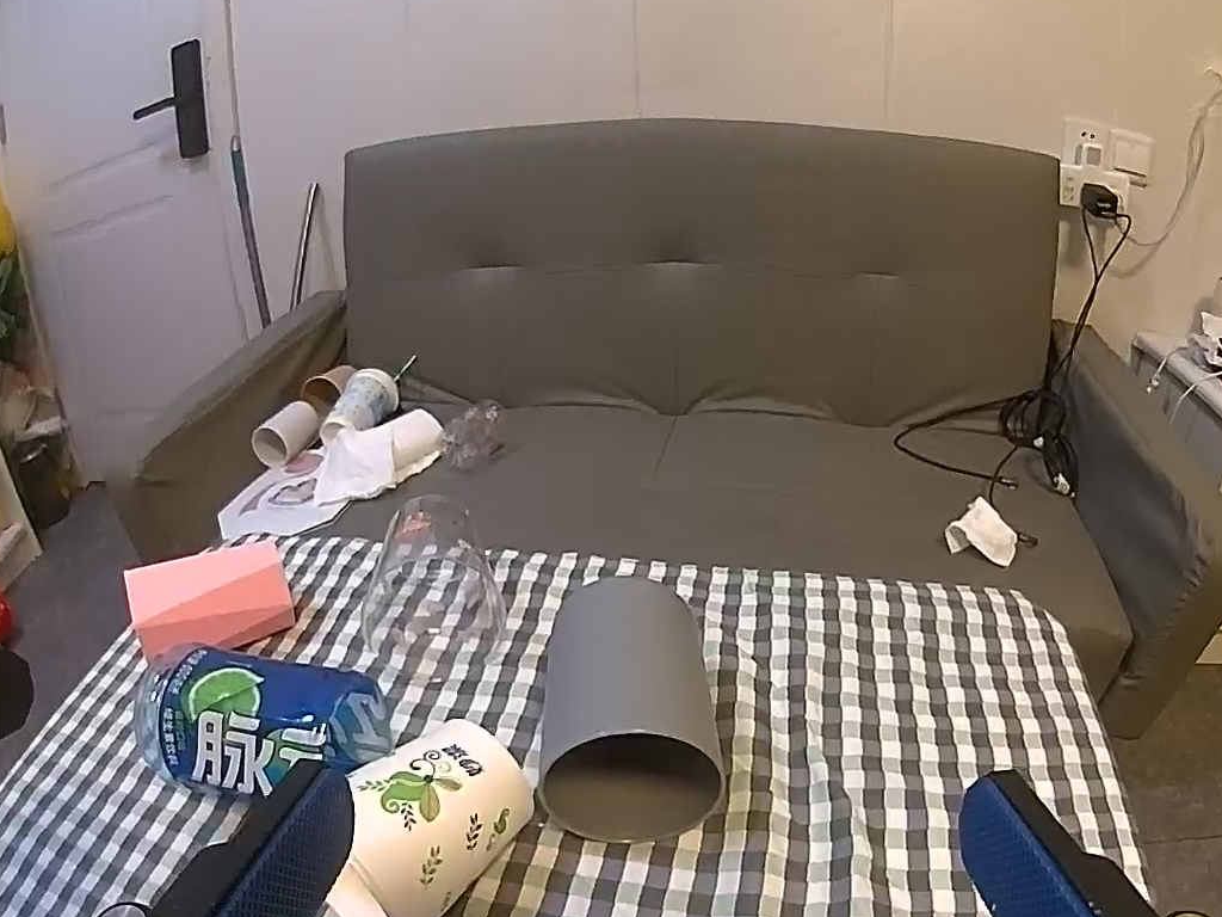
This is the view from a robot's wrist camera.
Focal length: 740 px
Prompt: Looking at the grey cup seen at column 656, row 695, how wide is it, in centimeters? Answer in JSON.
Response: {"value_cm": 6.5}

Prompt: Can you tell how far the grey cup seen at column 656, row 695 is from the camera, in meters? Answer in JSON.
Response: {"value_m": 0.265}

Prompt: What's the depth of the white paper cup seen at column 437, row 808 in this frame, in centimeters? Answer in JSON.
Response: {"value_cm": 23.6}

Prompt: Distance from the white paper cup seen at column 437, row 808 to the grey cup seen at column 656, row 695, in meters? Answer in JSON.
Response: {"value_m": 0.089}

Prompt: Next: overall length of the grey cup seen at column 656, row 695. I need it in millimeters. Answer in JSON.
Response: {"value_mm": 113}

